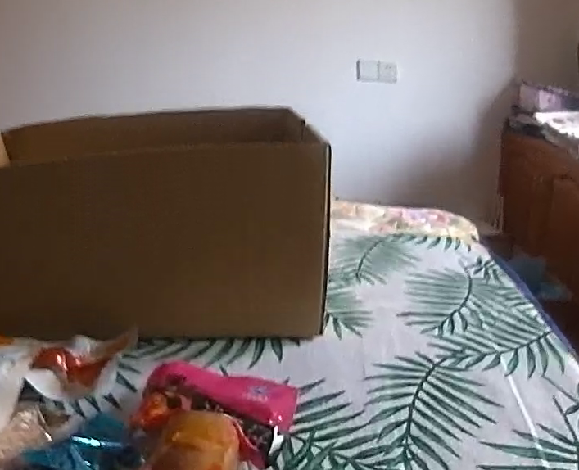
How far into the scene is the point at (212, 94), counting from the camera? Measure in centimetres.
207.4 centimetres
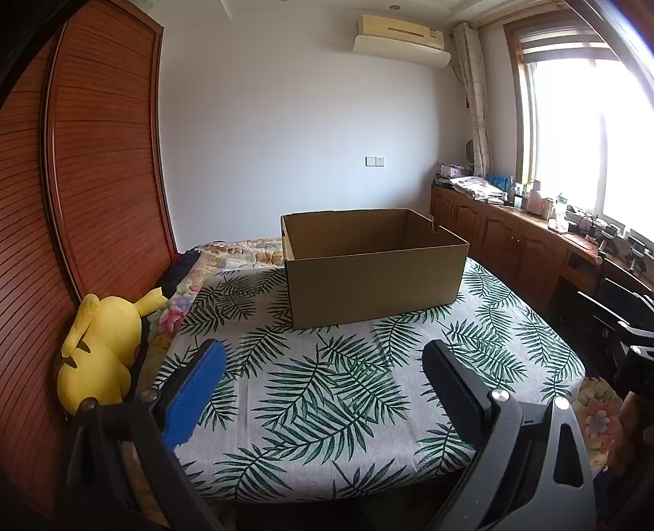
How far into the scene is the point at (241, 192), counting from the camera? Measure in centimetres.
204.5 centimetres
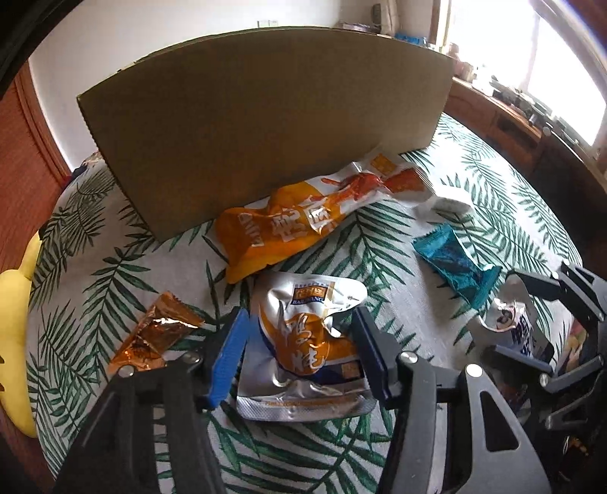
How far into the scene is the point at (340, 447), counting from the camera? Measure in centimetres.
8.5 centimetres
